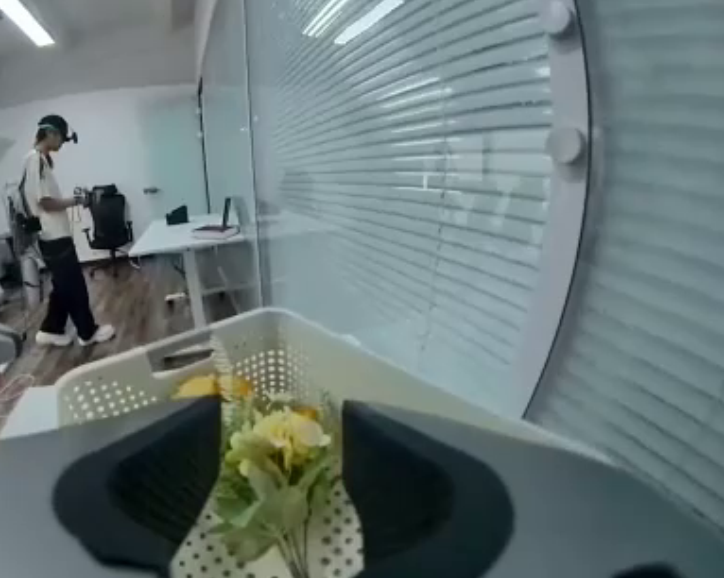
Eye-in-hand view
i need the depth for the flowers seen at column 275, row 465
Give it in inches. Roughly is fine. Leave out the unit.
8
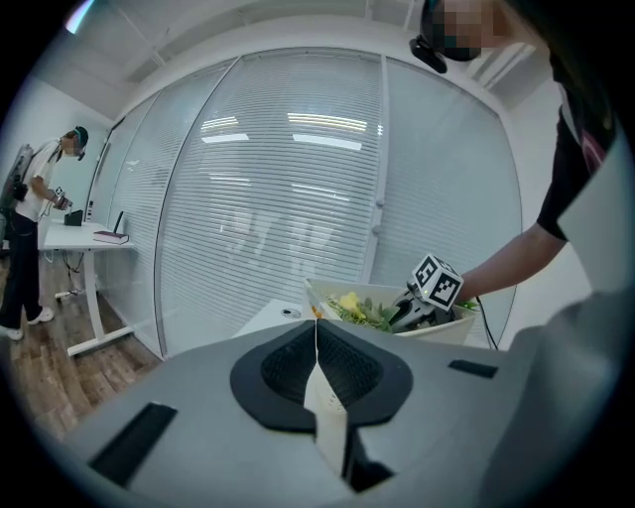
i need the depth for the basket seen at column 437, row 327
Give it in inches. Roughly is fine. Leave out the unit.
6
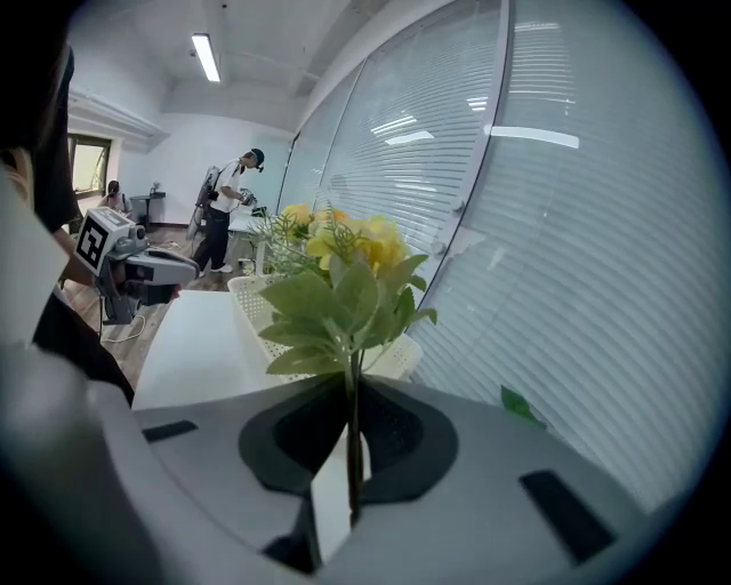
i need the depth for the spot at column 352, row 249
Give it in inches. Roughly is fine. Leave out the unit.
5
